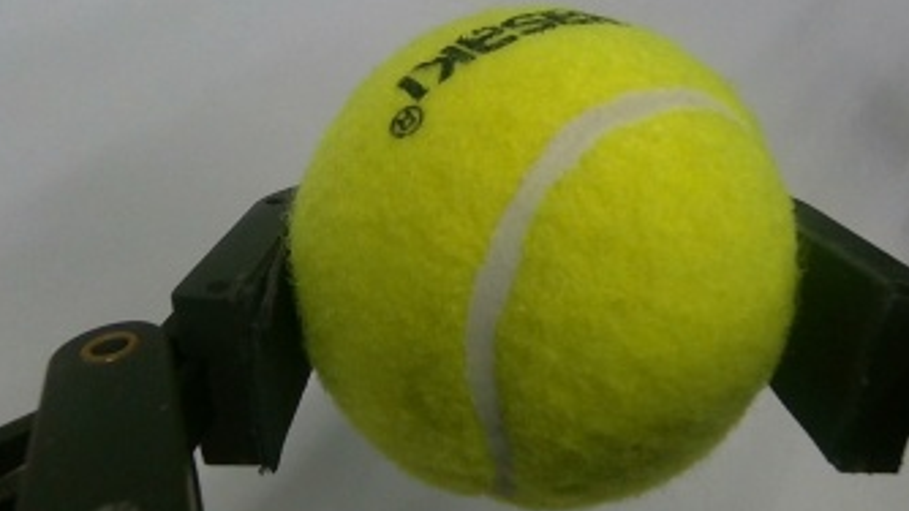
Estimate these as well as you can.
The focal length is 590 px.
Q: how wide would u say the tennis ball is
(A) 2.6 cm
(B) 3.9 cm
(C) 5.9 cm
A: C
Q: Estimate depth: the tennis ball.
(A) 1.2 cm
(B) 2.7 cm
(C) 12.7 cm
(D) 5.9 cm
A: D
